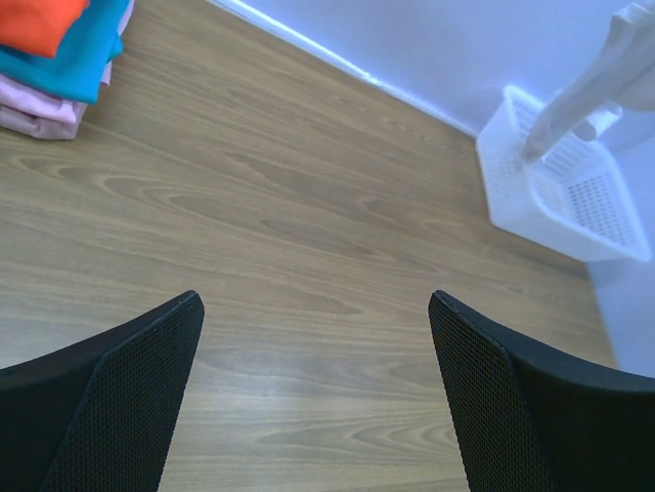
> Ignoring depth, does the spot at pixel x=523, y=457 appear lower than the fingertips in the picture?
yes
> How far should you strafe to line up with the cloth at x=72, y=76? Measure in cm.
19.9 cm left
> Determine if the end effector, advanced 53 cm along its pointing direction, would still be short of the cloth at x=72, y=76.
no
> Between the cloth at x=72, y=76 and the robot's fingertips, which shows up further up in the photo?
the cloth at x=72, y=76
